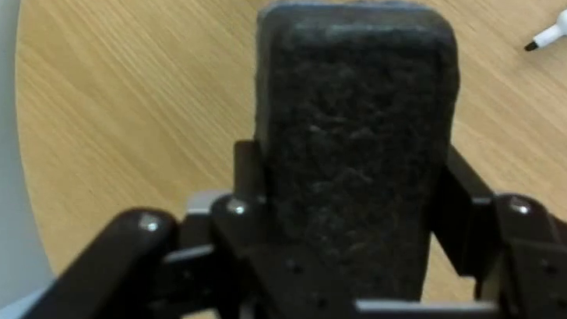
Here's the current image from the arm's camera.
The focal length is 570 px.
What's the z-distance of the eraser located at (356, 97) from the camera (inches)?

5.5 in.

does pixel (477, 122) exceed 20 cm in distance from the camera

Yep.

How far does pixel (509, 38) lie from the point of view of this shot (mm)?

391 mm.

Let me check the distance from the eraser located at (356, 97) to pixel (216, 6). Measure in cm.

34.0 cm.

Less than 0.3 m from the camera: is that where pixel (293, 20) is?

Yep.

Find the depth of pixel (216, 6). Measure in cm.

45.3 cm.

